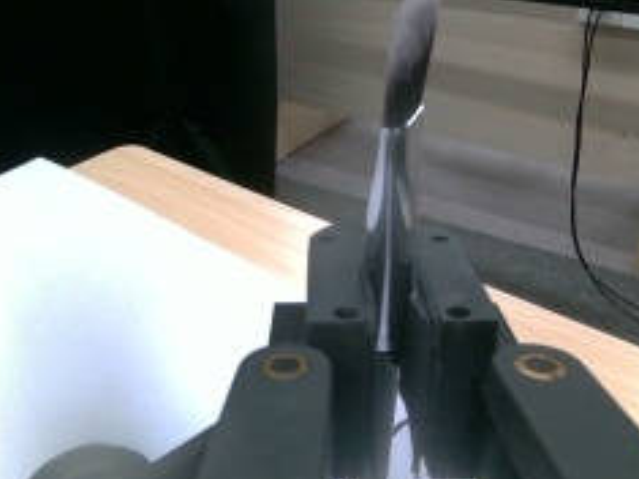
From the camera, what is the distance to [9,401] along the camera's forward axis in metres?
0.340

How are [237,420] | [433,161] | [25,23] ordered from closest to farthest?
[237,420]
[25,23]
[433,161]

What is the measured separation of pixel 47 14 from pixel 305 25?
0.729 m

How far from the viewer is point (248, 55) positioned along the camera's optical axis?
1.290 meters

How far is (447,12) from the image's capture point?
1374 mm

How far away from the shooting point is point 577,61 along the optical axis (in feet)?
4.099

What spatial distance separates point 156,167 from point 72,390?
320mm

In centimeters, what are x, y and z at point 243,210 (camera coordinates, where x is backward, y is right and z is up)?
(-53.9, -6.9, 2.6)

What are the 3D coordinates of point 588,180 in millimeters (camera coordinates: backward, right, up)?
(-1646, 758, 165)

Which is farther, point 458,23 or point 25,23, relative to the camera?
point 458,23

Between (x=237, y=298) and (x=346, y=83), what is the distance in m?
1.333

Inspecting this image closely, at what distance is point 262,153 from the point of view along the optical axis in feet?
4.721

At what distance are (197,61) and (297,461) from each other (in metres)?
1.354

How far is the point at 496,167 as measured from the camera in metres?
1.738

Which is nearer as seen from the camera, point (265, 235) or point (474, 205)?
point (265, 235)

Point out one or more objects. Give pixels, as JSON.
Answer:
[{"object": "brush", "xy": [411, 39]}]

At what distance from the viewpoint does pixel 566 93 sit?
51.03 inches

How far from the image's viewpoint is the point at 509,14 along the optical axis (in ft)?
4.230
